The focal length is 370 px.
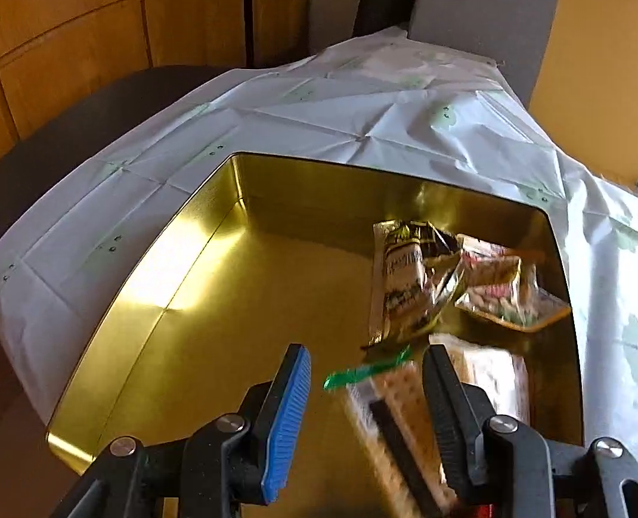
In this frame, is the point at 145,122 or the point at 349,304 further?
the point at 145,122

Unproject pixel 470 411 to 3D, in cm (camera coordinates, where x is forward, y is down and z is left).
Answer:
(7.8, 3.7, -3.6)

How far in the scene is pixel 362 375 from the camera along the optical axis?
20.1 cm

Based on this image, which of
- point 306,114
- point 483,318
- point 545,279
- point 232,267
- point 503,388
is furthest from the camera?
point 306,114

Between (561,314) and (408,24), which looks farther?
(408,24)

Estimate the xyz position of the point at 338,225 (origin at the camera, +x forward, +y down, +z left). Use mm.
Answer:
(310, -28, -17)

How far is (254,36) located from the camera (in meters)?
1.026

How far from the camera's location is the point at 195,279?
0.912 feet

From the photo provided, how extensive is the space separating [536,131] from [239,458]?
571 millimetres

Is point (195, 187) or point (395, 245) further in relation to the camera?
point (195, 187)

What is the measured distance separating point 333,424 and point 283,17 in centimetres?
130.6

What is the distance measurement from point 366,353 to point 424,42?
3.003 ft

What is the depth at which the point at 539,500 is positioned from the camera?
46 mm

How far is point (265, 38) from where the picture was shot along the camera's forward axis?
3.510ft

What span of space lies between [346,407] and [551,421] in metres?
0.122

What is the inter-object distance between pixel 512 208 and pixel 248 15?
107.0cm

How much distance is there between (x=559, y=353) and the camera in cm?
18.2

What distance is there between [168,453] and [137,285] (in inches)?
6.88

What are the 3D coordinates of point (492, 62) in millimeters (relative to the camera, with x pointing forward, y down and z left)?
(717, -477, -403)

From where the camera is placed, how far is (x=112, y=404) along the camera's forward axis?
8.05 inches

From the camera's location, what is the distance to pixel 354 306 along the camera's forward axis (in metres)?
0.258

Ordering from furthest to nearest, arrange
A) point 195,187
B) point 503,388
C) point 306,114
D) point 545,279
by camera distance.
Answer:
1. point 306,114
2. point 195,187
3. point 545,279
4. point 503,388

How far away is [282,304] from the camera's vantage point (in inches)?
10.28
